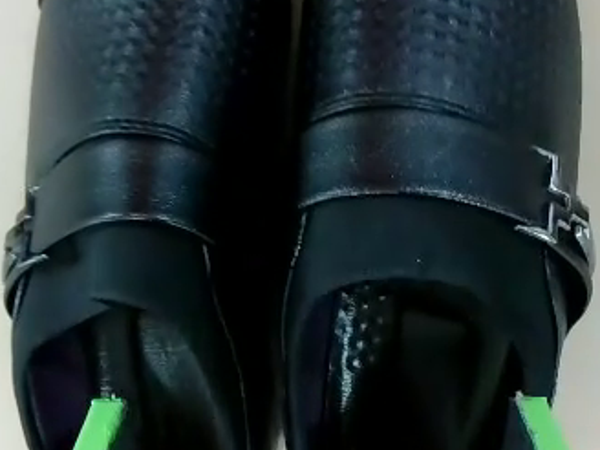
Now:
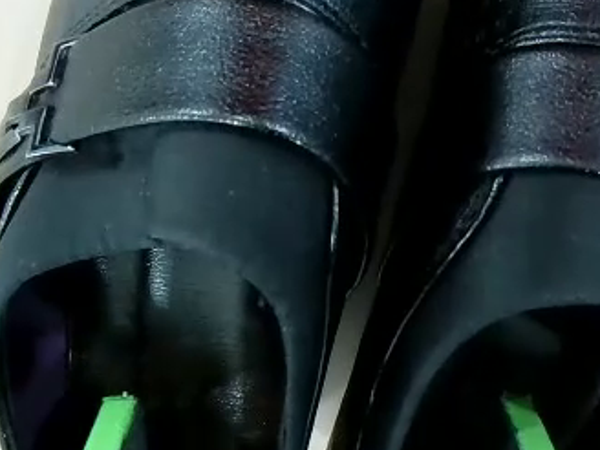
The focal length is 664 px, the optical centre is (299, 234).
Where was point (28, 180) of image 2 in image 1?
[25, 283]
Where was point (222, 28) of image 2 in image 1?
[117, 160]
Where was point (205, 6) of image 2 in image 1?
[106, 148]
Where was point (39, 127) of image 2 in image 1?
[24, 246]
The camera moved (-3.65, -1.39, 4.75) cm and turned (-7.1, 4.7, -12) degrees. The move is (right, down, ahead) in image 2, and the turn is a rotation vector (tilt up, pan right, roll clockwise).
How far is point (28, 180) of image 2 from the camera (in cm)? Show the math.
In image 1: (25, 283)
Lens distortion: too large to triangulate
Estimated depth ≈ 10.8 cm
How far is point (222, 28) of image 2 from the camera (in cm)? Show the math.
In image 1: (117, 160)
Lens distortion: too large to triangulate
Estimated depth ≈ 10.1 cm
